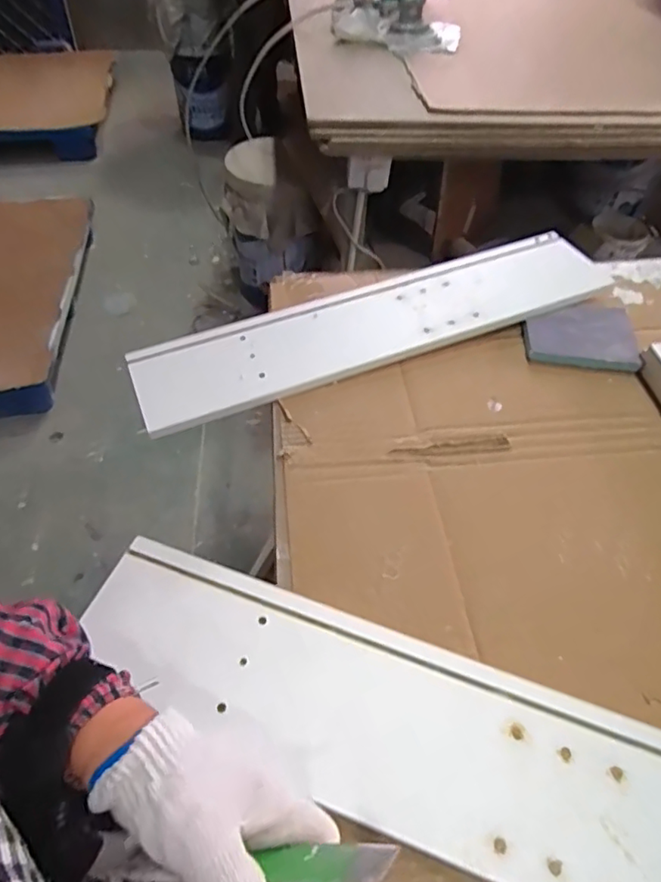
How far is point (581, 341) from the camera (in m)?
0.63
